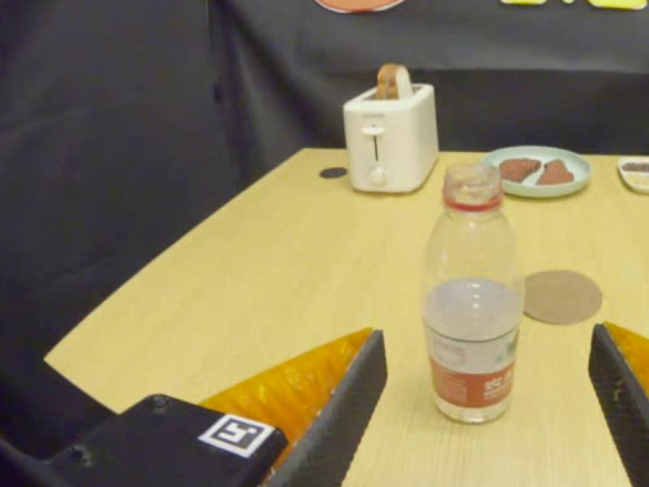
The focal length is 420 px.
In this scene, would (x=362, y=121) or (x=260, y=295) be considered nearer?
(x=260, y=295)

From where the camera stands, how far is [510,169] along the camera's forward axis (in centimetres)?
65.5

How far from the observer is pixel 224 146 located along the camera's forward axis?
105.6 cm

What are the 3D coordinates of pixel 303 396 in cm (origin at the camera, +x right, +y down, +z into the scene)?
(-1.0, 5.1, 11.6)

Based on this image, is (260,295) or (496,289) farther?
(260,295)

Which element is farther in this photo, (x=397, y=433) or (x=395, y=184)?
(x=395, y=184)

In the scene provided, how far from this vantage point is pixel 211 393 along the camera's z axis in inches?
13.44

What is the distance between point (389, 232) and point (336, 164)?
0.317 m

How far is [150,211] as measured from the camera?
93.6cm

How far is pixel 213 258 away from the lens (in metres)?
0.568

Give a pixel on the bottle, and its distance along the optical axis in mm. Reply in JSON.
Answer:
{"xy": [473, 300], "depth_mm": 192}

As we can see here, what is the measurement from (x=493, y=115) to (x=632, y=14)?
0.425m

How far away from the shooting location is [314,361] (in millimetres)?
135

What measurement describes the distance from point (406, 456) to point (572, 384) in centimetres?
14.9

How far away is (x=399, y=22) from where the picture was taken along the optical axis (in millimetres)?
788

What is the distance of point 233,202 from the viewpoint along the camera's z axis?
73.5 cm

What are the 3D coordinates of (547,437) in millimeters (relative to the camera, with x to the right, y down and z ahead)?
(137, 171, 239)

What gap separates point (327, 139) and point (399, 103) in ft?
1.284
